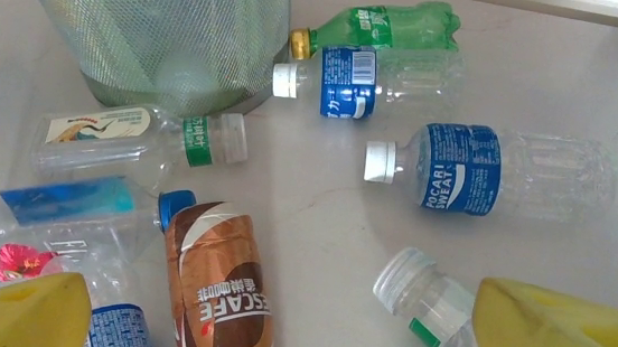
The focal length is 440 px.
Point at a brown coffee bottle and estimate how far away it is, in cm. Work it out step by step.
Position in the image: (221, 298)
Opposite edges: (172, 313), (268, 302)
Apparent size = √((268 − 172)² + (313 − 302)²) = 97 px
True size ≈ 5.4 cm
Depth = focal length × true size / apparent size = 440 × 5.4 / 97 = 24.5 cm
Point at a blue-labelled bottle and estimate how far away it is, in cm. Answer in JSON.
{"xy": [480, 169], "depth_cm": 29.0}
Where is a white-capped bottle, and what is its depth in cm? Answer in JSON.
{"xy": [424, 298], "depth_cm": 24.8}
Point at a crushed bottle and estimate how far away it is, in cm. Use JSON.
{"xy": [55, 208], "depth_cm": 30.1}
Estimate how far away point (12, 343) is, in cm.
6.9
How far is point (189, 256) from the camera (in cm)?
25.4
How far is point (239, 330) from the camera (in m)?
0.232
